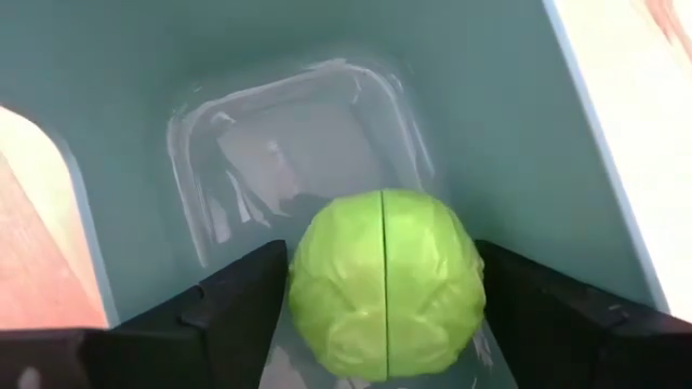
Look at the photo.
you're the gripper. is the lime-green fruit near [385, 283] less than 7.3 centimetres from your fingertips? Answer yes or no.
Yes
